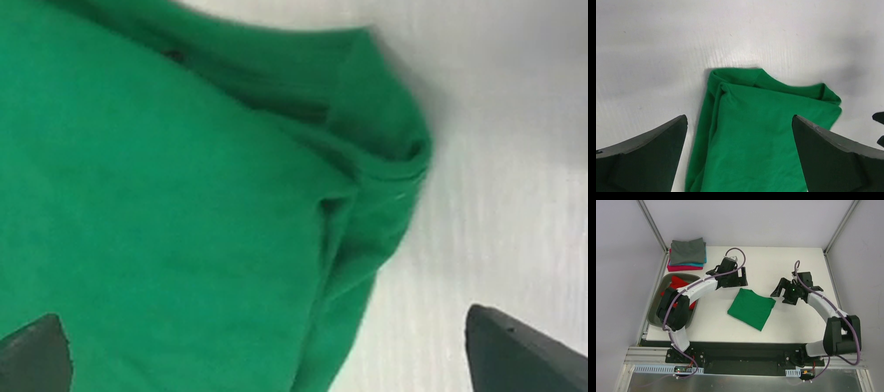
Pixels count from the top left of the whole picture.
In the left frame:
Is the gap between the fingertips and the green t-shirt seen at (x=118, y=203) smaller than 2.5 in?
no
